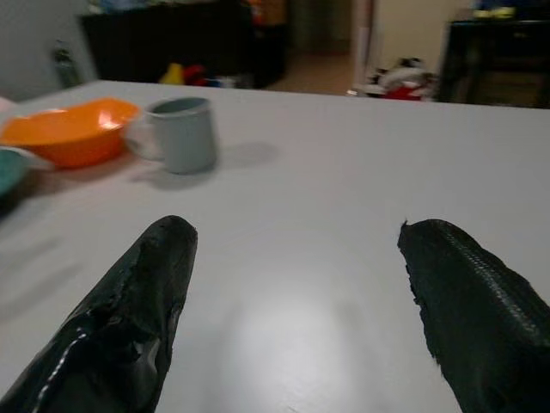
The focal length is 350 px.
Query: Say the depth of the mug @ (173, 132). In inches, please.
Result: It's 16.0 inches away.
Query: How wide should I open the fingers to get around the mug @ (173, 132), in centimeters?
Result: I'd say 9.5 centimeters.
